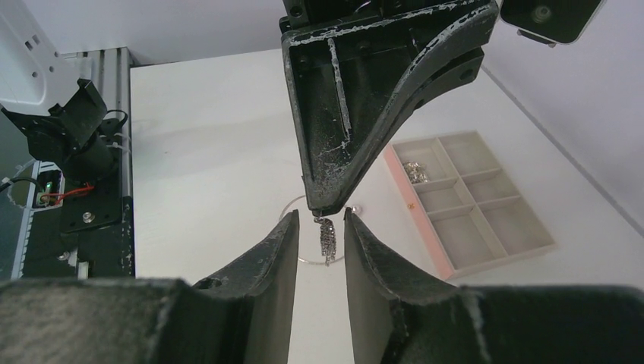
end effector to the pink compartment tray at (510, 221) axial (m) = 0.175
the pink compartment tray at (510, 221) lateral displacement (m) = 0.277 to the right
